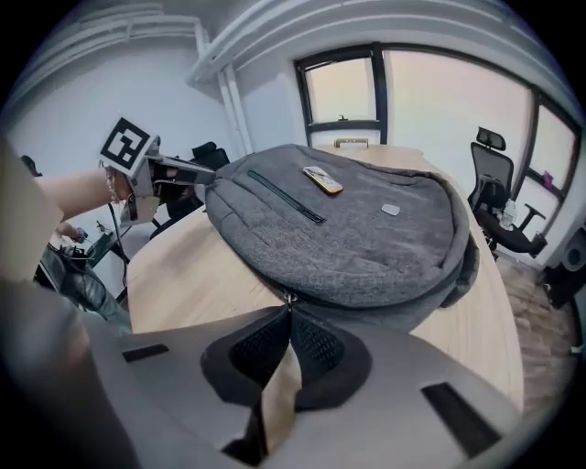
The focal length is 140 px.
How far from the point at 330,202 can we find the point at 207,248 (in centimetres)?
21.6

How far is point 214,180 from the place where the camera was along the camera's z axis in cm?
22.5

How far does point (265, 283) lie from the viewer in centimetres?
15.2

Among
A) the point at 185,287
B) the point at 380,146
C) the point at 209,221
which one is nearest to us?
the point at 185,287

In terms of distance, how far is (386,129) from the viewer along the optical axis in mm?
1001

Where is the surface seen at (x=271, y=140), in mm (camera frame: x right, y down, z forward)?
(-273, -1249, 1546)

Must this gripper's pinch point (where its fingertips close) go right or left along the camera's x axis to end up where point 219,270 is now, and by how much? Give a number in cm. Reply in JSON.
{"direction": "left", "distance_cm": 9.6}

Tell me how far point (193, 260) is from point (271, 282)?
160 millimetres

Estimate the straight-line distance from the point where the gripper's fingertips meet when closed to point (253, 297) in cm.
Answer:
5.2

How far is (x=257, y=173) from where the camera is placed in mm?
219

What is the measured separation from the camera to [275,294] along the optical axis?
0.140m

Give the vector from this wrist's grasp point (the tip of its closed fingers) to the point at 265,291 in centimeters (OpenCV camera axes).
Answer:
(-2.3, 0.6, 3.7)

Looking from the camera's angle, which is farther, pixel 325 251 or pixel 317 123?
pixel 317 123

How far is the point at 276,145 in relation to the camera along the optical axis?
1.562 m

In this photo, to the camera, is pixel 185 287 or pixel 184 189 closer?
pixel 185 287

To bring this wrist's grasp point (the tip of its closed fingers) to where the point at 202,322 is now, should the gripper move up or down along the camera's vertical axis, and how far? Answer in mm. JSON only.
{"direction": "down", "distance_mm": 41}

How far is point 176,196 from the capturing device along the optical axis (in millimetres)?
191

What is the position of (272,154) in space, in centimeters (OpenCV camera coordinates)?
(-4.2, -17.2, 25.7)

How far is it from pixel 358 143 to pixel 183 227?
3.124ft

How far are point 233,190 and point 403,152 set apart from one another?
873mm

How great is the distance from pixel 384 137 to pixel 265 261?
1694 millimetres

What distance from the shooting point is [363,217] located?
0.155 meters

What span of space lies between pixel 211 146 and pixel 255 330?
2.106 m

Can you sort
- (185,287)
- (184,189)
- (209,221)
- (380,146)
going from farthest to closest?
(380,146) > (209,221) > (184,189) > (185,287)

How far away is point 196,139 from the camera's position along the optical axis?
1.316 m

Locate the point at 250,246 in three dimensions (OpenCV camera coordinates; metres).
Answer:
(-0.045, 0.010, 0.144)
